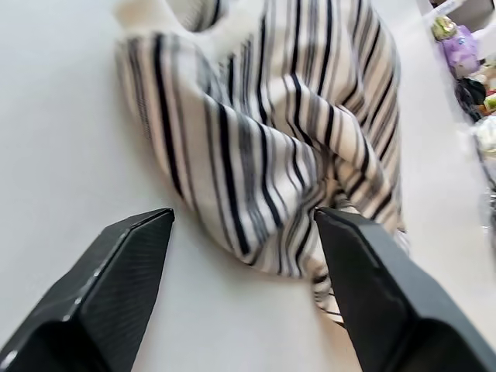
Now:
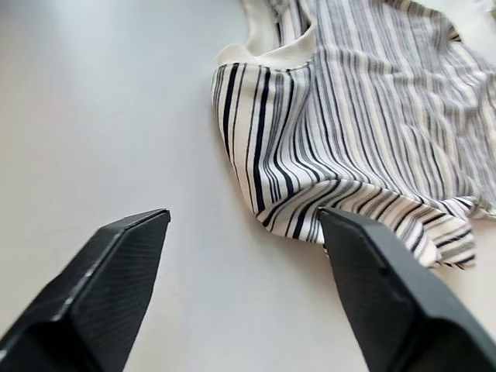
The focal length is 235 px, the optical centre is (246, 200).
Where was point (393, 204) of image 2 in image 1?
hidden
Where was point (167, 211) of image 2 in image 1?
on the gripper
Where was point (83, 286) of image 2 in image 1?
on the gripper
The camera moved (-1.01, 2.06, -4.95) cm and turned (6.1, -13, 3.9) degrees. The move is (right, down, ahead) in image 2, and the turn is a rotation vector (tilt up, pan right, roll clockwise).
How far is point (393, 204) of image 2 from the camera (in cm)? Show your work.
In image 1: hidden, so can't triangulate
Depth by eye ≈ 18.4 cm
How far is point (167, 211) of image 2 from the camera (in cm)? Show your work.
In image 1: it moves with the camera, so can't triangulate
Depth by eye ≈ 10.1 cm
